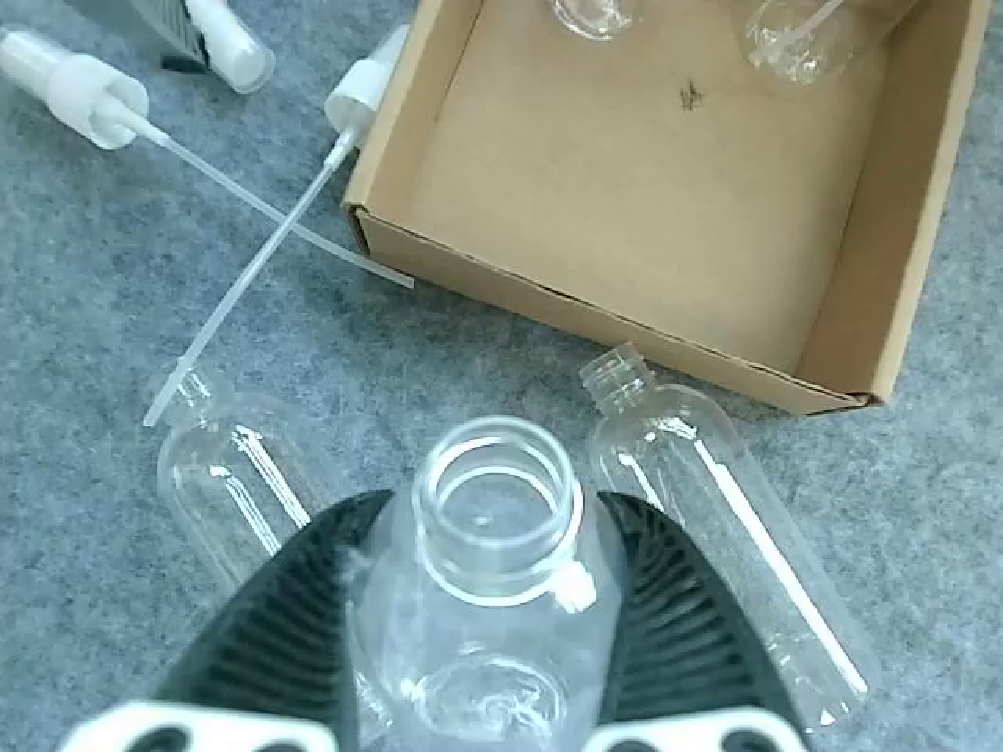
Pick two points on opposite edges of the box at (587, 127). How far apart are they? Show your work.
Physical span ≈ 15.4 cm
Endpoints: (393, 77), (938, 219)
Span in pixels = √((938 - 393)² + (219 - 77)²) = 563 px
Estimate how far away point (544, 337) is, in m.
0.225
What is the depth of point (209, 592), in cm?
20.6
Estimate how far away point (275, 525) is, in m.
0.210
